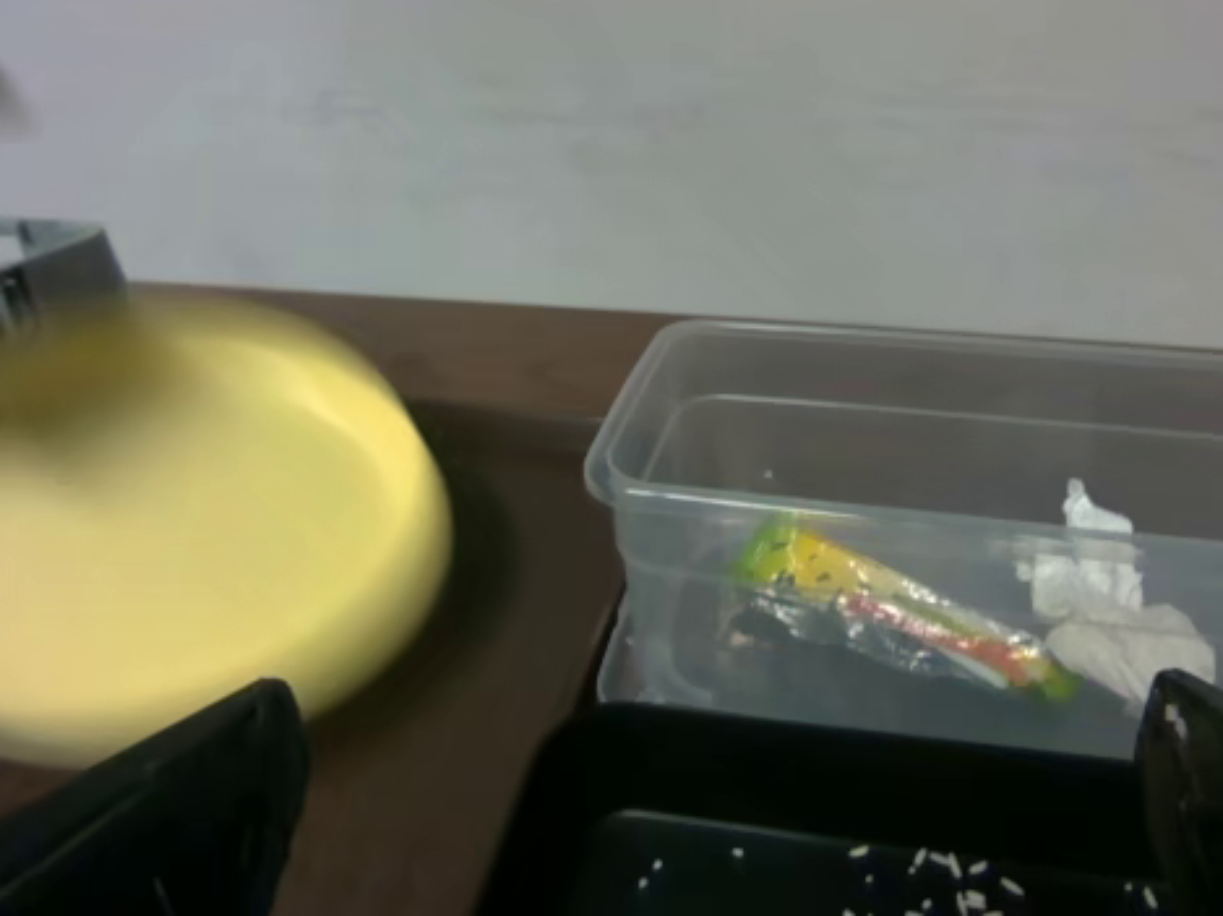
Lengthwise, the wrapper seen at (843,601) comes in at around 11 centimetres.
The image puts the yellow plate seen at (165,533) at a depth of 31 centimetres.
